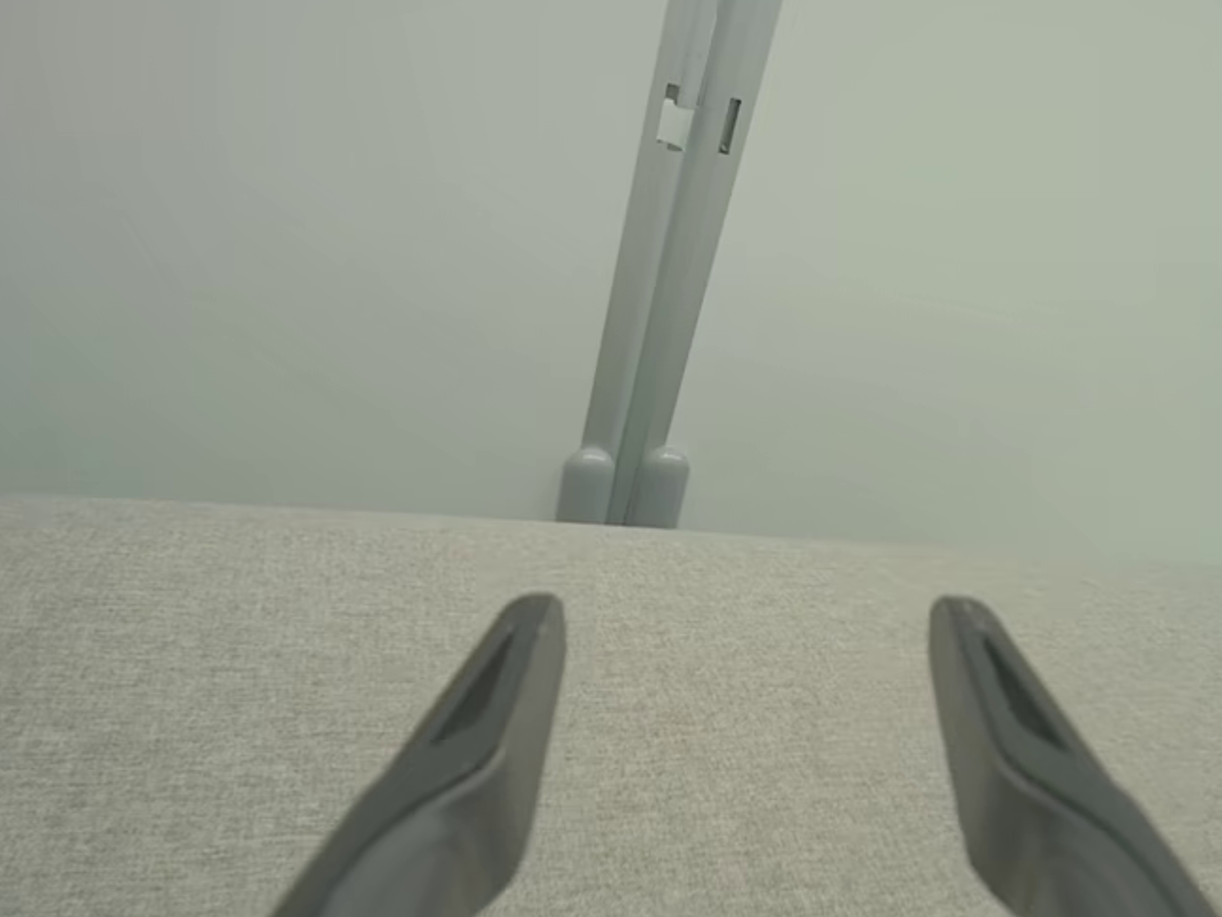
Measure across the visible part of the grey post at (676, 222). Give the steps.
Actual span: about 6.9 cm
Edge pixels: (624, 211), (722, 232)
Span in pixels = sqrt((722 - 624)^2 + (232 - 211)^2) = 100 px
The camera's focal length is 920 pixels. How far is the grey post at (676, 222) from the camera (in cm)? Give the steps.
Distance from the camera = focal length * actual span / span in pixels = 920 * 6.9 / 100 = 63.5 cm
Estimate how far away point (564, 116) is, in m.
0.544
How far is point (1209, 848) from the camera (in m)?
0.290
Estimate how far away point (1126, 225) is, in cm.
73.0
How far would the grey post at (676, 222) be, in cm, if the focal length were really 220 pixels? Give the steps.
Distance from the camera = focal length * actual span / span in pixels = 220 * 6.9 / 100 = 15.2 cm
